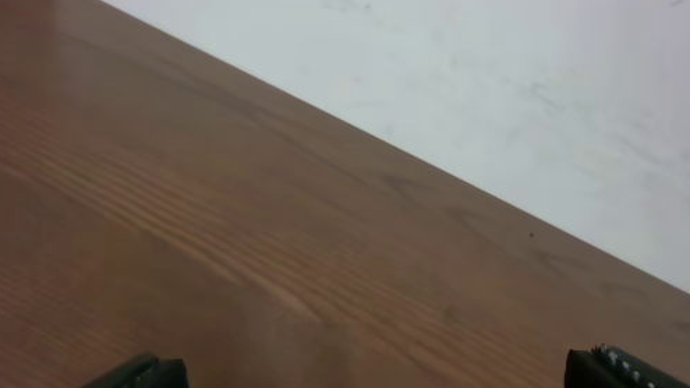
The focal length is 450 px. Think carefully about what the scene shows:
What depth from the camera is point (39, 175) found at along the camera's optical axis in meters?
0.336

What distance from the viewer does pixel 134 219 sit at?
13.09 inches

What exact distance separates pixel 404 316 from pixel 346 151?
0.823 ft

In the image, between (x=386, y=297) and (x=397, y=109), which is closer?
(x=386, y=297)

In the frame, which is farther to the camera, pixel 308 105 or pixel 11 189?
pixel 308 105

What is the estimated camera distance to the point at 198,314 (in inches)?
11.20

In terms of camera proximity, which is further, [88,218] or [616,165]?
[616,165]

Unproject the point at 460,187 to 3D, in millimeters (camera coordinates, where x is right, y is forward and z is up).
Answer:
(153, 589, 8)

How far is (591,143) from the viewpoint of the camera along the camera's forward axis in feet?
1.799

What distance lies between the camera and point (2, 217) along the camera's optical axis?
29.4cm

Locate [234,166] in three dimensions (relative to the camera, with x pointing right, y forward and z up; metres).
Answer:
(-0.103, 0.435, 0.025)

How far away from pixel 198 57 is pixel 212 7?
66 mm

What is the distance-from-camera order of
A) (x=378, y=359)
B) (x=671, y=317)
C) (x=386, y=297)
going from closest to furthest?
(x=378, y=359)
(x=386, y=297)
(x=671, y=317)

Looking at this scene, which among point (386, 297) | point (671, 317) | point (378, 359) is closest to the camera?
point (378, 359)

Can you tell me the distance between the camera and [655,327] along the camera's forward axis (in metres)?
0.477

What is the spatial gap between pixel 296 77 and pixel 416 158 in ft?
0.630

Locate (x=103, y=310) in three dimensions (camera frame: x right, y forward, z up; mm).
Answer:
(-138, 266, -67)

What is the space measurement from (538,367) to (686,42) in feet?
1.309

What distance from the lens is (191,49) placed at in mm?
629

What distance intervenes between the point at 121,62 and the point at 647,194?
0.654 meters

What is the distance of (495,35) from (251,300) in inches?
16.33

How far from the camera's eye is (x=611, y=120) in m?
0.531

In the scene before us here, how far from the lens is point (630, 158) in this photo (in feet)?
1.784
